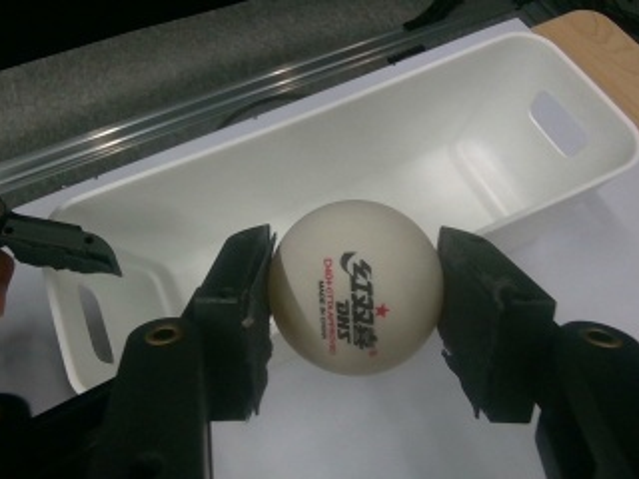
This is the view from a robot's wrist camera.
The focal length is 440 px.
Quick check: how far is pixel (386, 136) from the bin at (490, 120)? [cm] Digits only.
7.7
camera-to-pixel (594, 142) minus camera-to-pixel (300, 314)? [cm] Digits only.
14.9
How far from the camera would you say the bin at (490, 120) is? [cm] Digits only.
29.2
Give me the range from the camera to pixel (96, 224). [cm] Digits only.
22.0
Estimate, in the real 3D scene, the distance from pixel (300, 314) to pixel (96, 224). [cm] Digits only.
17.7
